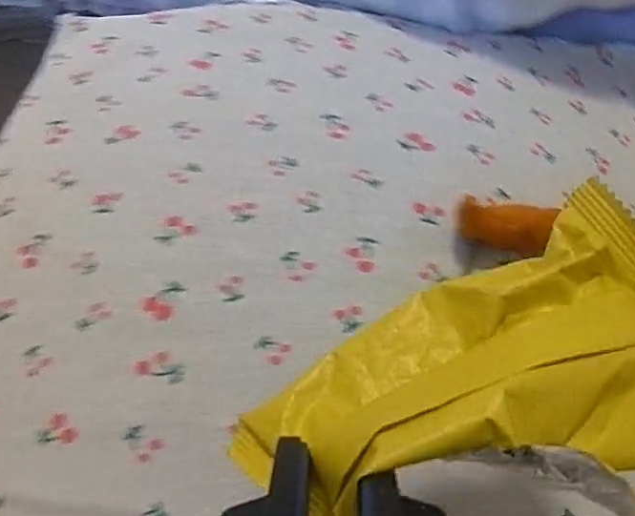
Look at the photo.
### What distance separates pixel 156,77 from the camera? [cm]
31.4

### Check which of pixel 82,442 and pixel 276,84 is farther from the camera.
pixel 276,84

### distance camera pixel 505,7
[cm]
33.2

